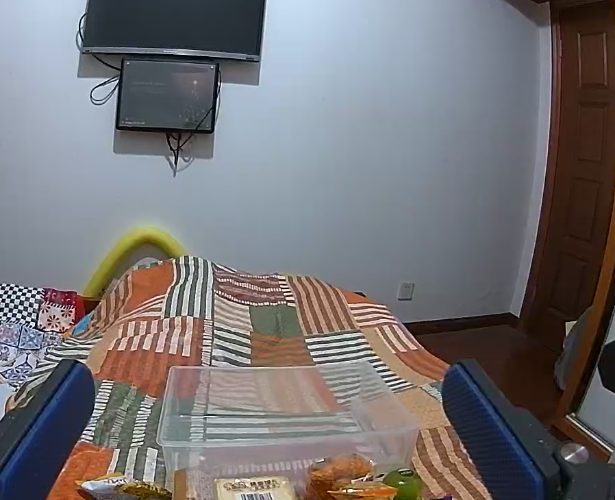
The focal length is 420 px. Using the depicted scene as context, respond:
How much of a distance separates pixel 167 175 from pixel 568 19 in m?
2.392

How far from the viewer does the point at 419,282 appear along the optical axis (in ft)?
7.208

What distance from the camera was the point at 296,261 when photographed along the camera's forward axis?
1.941m

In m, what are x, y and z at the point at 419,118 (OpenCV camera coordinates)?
(0.558, -0.638, 1.952)

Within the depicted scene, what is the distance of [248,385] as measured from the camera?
0.515m

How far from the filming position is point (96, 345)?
2.269ft

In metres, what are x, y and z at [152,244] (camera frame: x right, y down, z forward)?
(-0.651, -0.021, 1.691)

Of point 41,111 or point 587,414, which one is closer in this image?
point 587,414

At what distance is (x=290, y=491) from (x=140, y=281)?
2.502 feet

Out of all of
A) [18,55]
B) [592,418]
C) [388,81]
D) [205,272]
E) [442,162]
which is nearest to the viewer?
[205,272]

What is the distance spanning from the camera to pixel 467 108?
2025mm

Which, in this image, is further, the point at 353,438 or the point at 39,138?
the point at 39,138

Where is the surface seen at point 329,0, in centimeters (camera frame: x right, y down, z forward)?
(11.9, -112.6, 166.9)

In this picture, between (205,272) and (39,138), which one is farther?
(39,138)

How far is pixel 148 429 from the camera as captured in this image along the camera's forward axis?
0.450 meters

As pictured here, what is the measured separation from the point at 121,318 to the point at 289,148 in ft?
3.878

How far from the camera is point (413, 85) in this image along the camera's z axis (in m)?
1.901

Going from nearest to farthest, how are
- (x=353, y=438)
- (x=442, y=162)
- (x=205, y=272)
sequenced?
1. (x=353, y=438)
2. (x=205, y=272)
3. (x=442, y=162)

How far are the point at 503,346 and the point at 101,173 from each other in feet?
7.330

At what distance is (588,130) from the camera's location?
186.0 centimetres

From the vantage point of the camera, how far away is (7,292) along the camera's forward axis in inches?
38.31

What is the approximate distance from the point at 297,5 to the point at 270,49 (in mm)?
250

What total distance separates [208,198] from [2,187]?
3.027 ft
